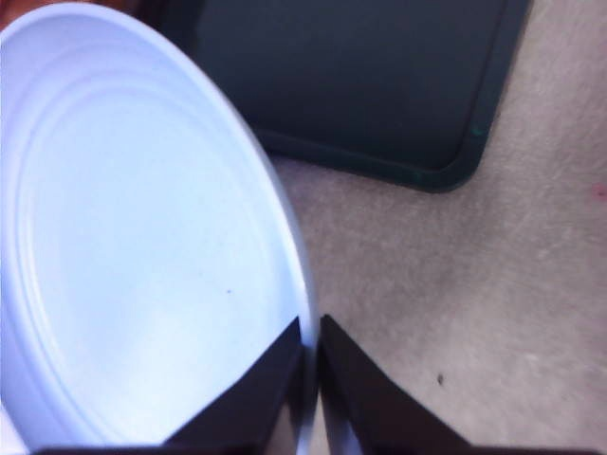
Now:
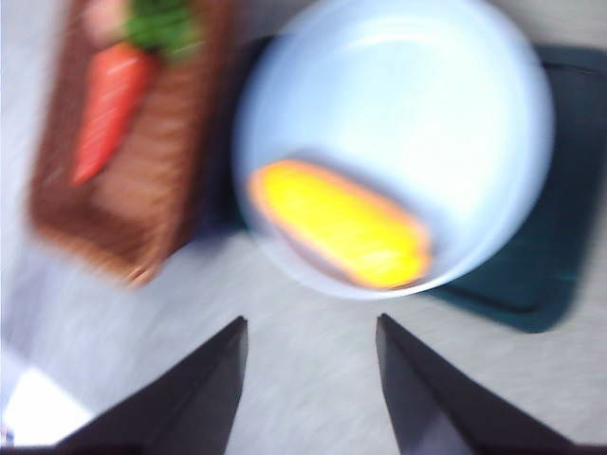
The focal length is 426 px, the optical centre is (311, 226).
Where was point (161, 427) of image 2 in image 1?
on the gripper
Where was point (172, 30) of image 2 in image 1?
out of view
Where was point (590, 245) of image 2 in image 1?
[498, 103]
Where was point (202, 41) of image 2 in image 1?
out of view
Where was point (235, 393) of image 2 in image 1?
on the gripper
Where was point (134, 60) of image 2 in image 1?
out of view
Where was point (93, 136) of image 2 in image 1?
out of view
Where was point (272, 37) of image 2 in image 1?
out of view
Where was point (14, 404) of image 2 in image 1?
out of view
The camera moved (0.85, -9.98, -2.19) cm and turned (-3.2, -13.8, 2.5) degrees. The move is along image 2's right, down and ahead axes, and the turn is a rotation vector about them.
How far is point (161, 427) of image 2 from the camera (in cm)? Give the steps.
Match in image 1: it moves with the camera, so can't triangulate
Depth by eye ≈ 6.9 cm
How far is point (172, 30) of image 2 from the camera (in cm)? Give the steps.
Match in image 1: out of view, so can't triangulate
Depth by eye ≈ 35.5 cm
